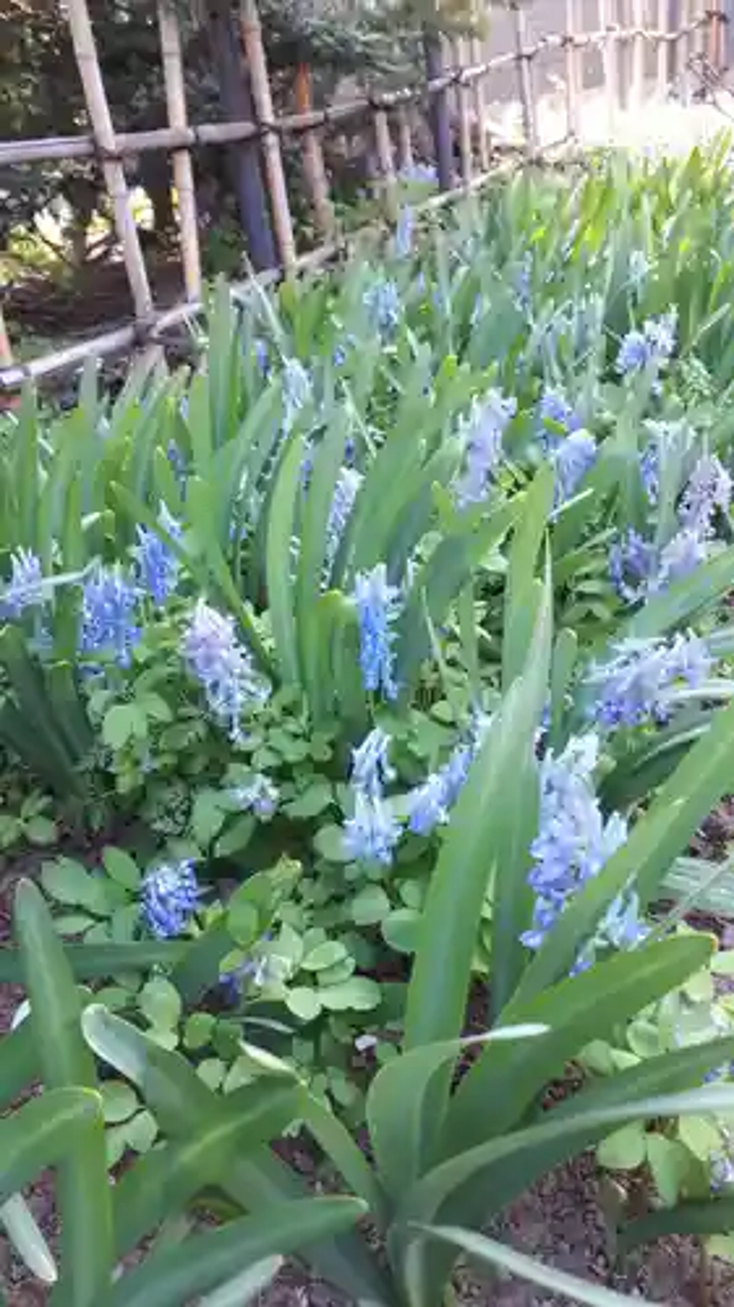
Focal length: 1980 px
Operator: Work out how far the green leaf near <474, 861> is from the camera's viewpoint.
Robot: 0.799 m
Operator: Work out how far the blue flower cluster near <568, 835> is from the camera's viewpoint.
Robot: 0.771 m
Operator: Work out how far the surface at <283, 845> is from the camera's viewpoint.
Robot: 1.019 m
Operator: Work out how far the surface at <244, 555> is from the camera's viewpoint.
Robot: 1.166 m
Operator: Work out how far the surface at <283, 714> is from the camera's viewpoint.
Robot: 1.012 m
Operator: Work out how far the surface at <607, 905> is from the camera's viewpoint.
Robot: 0.776 m
Operator: So how far is the blue flower cluster near <568, 835> from the green leaf near <474, 861>?
Robot: 0.047 m
Operator: Estimate, in the real 3D scene, the distance from the surface at <283, 845> to the surface at <607, 905>.
Robot: 0.279 m
